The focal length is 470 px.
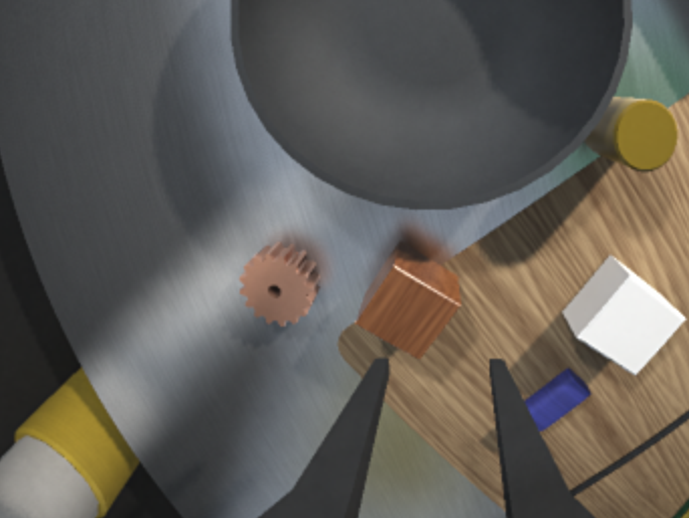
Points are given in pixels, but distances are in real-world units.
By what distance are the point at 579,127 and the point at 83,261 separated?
246mm

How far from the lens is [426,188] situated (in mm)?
154

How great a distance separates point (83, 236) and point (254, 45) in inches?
5.84

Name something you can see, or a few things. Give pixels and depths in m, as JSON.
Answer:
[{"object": "cube", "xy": [409, 301], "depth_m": 0.170}, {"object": "plug", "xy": [557, 398], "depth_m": 0.195}, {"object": "bowl", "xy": [432, 17], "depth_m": 0.156}, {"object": "block", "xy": [621, 317], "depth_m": 0.161}, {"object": "cylinder", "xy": [635, 134], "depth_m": 0.125}, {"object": "gear", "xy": [287, 279], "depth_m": 0.192}]

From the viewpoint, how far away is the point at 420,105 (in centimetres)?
16.9

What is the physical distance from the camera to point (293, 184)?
0.636ft

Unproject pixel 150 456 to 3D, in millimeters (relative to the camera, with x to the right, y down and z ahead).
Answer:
(-135, 131, 279)

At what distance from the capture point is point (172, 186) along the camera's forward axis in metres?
0.206

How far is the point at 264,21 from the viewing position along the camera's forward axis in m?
0.149

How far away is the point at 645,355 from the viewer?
0.165m

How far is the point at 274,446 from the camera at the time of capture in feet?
0.822

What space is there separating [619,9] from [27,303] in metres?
0.454

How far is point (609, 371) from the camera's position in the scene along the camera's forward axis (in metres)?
0.198

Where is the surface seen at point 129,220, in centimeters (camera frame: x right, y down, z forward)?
(-10.8, -1.6, 21.7)
